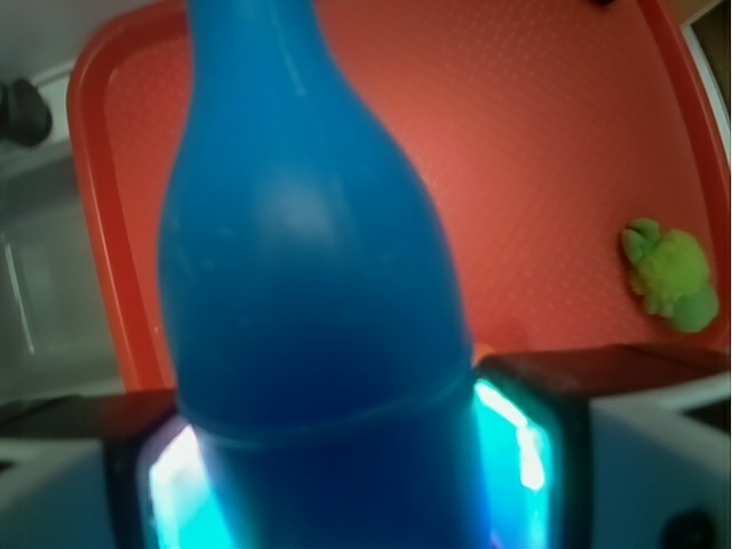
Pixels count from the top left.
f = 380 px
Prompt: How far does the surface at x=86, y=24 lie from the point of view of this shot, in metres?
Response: 0.236m

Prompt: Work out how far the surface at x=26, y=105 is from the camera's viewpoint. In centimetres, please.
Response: 24.0cm

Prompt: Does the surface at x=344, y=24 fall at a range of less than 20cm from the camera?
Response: no

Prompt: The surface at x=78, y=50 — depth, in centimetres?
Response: 24.5cm

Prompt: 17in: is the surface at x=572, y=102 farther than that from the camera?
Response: no

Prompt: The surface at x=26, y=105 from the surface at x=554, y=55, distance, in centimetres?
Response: 36.0cm

